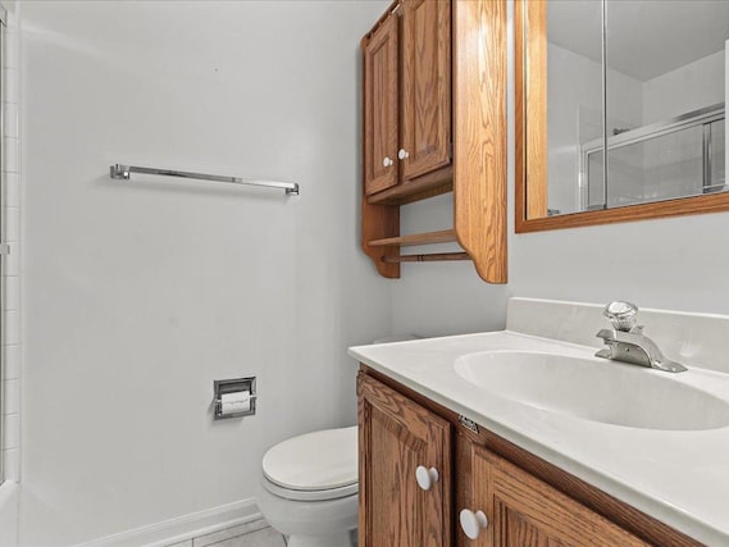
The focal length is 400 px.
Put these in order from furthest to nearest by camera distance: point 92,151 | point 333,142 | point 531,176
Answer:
point 333,142 > point 92,151 > point 531,176

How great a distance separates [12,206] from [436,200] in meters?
1.43

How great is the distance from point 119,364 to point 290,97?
48.2 inches

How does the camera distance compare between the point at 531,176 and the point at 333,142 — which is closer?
the point at 531,176

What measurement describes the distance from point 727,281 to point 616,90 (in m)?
0.53

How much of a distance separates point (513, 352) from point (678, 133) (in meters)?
0.59

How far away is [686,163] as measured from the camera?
2.66 feet

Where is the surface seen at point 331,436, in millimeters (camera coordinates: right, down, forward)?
(-121, 600, 1461)

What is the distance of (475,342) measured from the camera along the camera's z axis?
3.30 ft

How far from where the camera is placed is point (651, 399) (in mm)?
700

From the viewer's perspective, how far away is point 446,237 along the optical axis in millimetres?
1219

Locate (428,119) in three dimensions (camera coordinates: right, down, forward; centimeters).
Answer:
(21, -49, 126)

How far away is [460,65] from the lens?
113cm

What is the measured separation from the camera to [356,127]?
5.95 ft

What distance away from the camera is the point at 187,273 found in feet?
4.96

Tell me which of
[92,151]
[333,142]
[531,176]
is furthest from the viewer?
[333,142]

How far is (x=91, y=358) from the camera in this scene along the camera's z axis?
1380 millimetres

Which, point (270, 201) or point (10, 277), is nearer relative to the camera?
point (10, 277)

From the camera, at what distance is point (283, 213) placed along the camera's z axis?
166 cm

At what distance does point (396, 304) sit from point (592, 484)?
58.1 inches

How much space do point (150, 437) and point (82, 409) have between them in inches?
9.5

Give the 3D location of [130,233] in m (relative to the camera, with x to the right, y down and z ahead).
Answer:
(-0.84, -0.14, 1.43)
